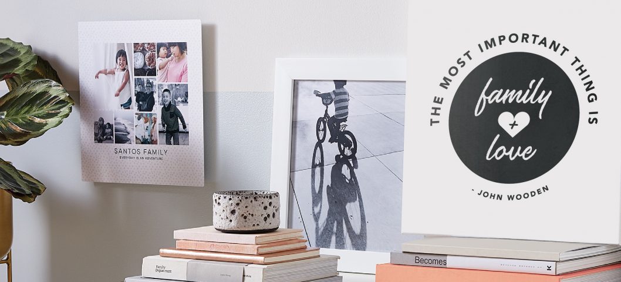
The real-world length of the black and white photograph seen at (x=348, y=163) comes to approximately 1 ft.
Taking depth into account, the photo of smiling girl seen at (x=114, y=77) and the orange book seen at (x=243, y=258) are 2 ft apart.
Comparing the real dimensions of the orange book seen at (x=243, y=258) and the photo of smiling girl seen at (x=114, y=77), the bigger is the orange book.
